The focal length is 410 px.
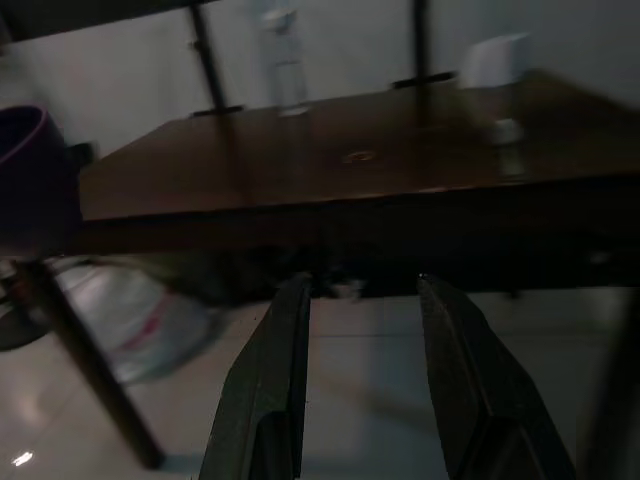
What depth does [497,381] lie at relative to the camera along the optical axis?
0.238 feet

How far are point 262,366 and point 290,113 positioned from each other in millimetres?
937

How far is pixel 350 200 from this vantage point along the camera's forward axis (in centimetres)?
46.9

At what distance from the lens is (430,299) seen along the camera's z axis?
9.9cm

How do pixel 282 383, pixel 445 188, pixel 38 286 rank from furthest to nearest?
pixel 38 286
pixel 445 188
pixel 282 383

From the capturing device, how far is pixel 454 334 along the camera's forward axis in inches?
3.24

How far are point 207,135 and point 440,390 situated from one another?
0.886 meters

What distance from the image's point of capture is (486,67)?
0.868m

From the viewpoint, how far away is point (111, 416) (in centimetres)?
90.7

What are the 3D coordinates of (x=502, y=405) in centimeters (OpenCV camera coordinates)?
(3.0, 2.8, 6.9)

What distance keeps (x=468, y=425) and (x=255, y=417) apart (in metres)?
0.037

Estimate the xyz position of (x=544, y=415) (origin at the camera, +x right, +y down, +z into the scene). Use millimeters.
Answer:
(37, 30, 68)

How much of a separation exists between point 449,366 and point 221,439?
0.047 m

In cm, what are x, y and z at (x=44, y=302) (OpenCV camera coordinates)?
(-51.5, 12.2, 76.1)

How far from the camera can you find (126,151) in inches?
34.90

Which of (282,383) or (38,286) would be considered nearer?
(282,383)

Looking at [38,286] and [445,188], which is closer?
[445,188]

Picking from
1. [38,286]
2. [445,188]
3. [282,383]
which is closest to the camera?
[282,383]

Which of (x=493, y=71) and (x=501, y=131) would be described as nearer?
(x=501, y=131)

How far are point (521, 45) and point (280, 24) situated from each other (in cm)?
53.1

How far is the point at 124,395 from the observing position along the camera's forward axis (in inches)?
36.50

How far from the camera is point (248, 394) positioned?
71 millimetres

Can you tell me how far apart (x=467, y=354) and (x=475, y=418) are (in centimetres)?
1.2
